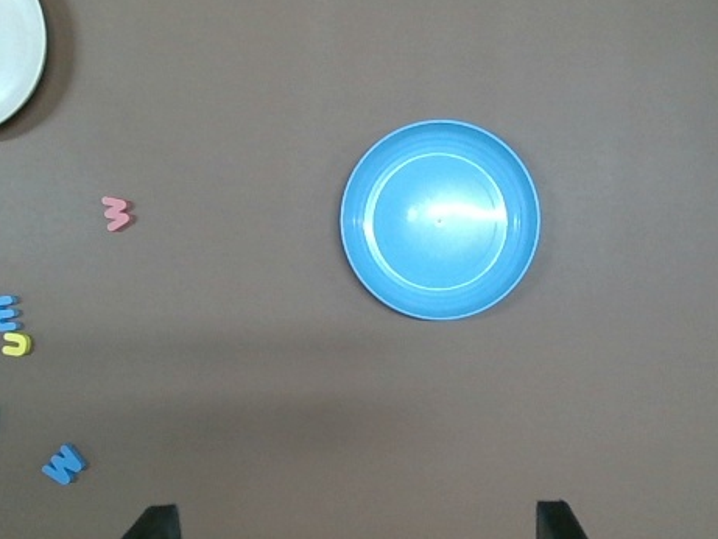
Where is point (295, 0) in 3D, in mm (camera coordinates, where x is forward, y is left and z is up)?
(625, 64, 272)

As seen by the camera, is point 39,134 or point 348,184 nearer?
point 348,184

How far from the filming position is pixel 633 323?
0.600 meters

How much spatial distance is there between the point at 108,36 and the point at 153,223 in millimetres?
196

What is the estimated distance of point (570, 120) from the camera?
1.979ft

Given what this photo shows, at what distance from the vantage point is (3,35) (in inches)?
25.39

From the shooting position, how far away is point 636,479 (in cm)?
60.2

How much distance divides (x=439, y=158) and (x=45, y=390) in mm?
481

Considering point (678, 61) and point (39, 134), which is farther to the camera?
point (39, 134)

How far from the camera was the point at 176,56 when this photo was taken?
0.637 meters

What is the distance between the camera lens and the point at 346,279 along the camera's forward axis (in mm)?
626

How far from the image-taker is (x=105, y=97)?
2.113ft

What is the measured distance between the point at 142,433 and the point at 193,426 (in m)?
0.056

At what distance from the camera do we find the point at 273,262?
0.632m

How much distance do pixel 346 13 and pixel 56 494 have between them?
1.939 ft

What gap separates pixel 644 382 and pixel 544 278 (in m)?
0.151

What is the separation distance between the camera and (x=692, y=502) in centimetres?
59.7

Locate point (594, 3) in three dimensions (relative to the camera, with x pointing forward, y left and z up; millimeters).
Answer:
(599, -237, 268)

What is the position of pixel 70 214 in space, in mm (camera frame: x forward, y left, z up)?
(649, 299, 57)

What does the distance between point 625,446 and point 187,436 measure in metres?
0.460
